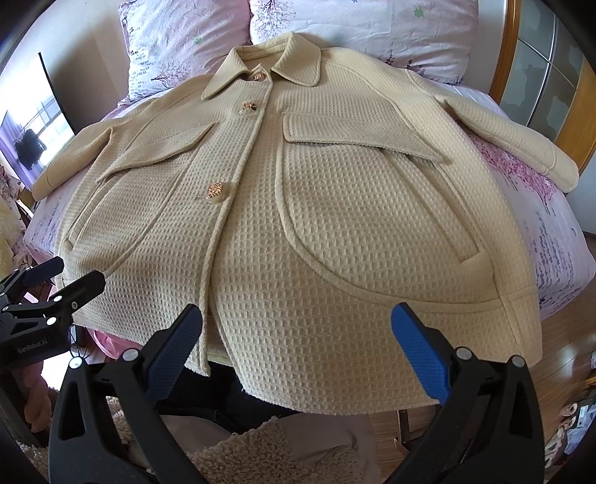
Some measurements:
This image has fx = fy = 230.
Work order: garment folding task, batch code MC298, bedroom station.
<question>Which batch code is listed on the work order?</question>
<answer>MC298</answer>
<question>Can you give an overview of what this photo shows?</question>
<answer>A garment is spread out on a bed with patterned bedding and two pillows at the head. Black gripper parts, some with blue pads, reach in from the bottom and left edges. A screen stands at the left, and part of a wooden floor shows on the right.</answer>
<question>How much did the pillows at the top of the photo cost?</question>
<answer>Can't tell from the photo</answer>
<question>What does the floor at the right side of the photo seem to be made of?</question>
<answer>Wood or wood-look boards</answer>
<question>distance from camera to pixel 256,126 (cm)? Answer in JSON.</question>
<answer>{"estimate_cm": 22.5}</answer>
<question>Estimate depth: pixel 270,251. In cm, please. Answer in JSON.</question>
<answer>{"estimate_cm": 14.5}</answer>
